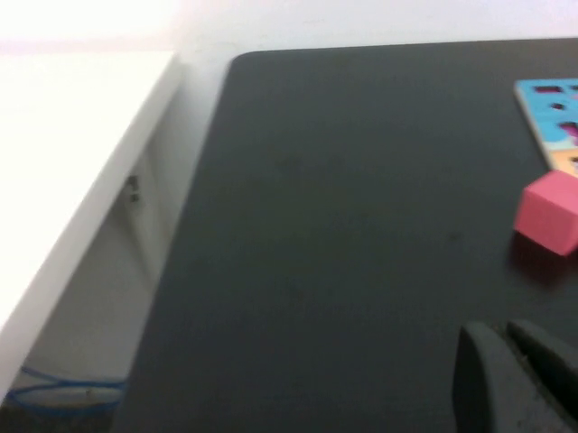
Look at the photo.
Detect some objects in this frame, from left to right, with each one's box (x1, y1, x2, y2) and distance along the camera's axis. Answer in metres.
- white table: [0, 51, 181, 401], 0.519 m
- red block: [514, 170, 578, 255], 0.348 m
- colorful puzzle board: [515, 78, 578, 177], 0.494 m

